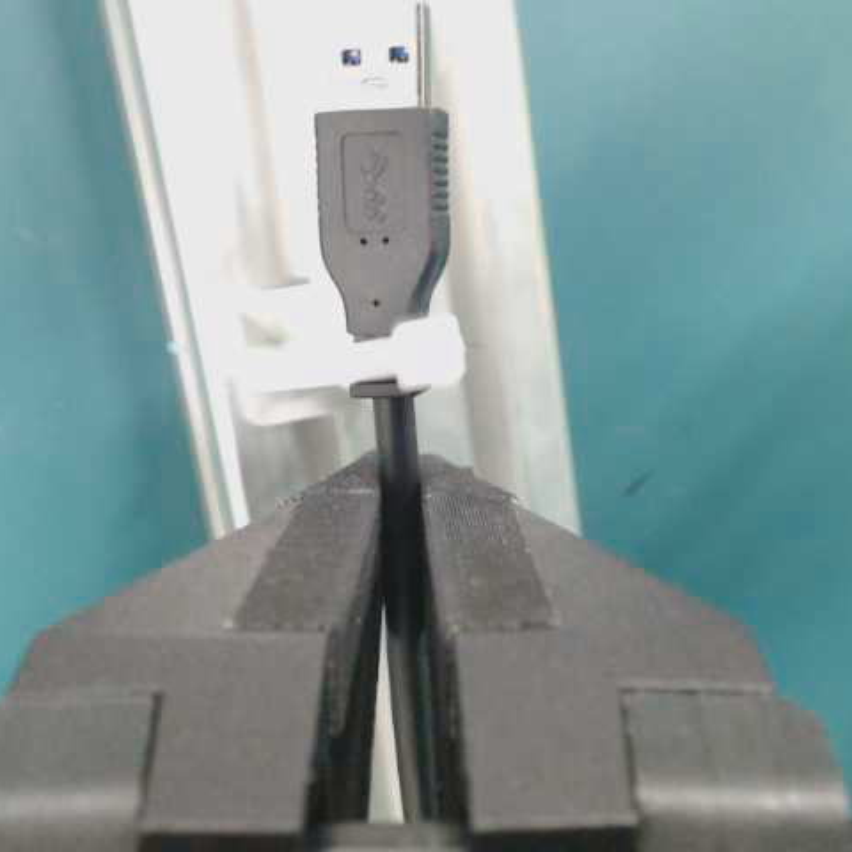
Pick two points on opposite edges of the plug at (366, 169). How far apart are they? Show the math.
Actual size ≈ 1.3 cm
Edges: (318, 170), (446, 168)
Apparent size = √((446 − 318)² + (170 − 168)²) = 128 px
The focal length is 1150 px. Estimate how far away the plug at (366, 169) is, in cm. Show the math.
Distance = focal length × actual size / apparent size = 1150 × 1.3 / 128 = 11.7 cm
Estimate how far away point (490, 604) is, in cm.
9.9
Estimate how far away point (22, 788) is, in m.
0.079
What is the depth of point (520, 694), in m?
0.085
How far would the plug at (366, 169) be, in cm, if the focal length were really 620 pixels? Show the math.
Distance = focal length × actual size / apparent size = 620 × 1.3 / 128 = 6.3 cm
